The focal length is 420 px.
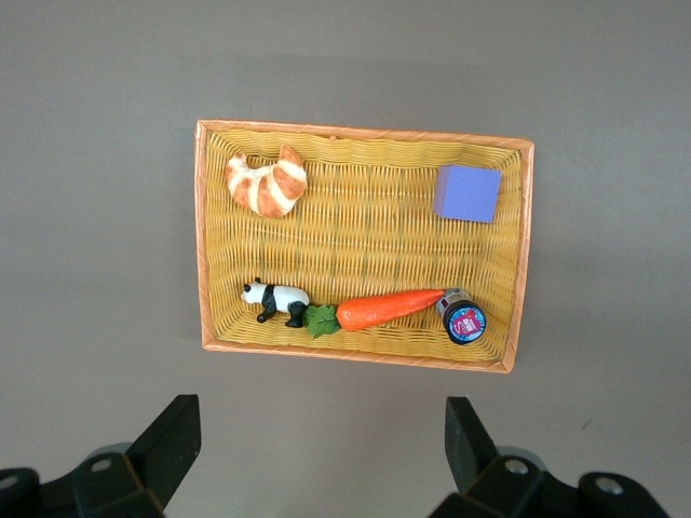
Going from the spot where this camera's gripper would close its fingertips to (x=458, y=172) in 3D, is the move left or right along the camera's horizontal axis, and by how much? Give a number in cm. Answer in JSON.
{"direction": "right", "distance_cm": 13.6}

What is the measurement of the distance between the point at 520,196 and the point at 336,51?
29.2 centimetres

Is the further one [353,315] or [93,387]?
[93,387]

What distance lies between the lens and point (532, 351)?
578 mm

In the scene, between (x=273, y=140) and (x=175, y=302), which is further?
(x=175, y=302)

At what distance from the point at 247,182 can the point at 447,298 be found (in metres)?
0.290

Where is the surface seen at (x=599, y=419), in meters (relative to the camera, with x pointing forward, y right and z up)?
(0.590, 0.357, -0.222)

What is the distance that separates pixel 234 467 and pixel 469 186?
20.69 inches

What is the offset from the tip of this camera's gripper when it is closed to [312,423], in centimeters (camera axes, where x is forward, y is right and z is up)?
(44.6, -4.3, -17.2)

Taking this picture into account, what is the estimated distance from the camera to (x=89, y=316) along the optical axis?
0.598m

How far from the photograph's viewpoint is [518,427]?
0.597 metres

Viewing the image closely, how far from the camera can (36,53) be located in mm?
543

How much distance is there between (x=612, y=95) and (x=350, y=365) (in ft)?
1.607

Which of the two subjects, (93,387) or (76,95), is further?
(93,387)

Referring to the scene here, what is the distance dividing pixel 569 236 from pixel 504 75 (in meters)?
0.225

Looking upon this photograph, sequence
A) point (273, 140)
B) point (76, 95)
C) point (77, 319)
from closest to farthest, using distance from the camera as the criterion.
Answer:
point (273, 140) < point (76, 95) < point (77, 319)

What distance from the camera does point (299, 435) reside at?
2.016 ft

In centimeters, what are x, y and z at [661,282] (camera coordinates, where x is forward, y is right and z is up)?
(55.5, 41.8, -2.5)

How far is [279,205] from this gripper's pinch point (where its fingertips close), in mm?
384

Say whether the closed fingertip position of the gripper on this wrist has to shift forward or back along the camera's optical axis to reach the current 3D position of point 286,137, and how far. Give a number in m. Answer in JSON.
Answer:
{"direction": "forward", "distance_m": 0.336}

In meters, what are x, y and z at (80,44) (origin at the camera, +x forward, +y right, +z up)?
(0.539, -0.349, 0.284)

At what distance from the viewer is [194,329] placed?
59.5cm

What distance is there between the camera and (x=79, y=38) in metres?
0.538

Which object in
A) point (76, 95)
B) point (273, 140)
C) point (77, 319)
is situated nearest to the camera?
point (273, 140)

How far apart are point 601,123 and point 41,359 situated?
84.3 cm

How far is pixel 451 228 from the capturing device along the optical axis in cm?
55.4

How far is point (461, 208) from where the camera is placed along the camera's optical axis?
490 millimetres
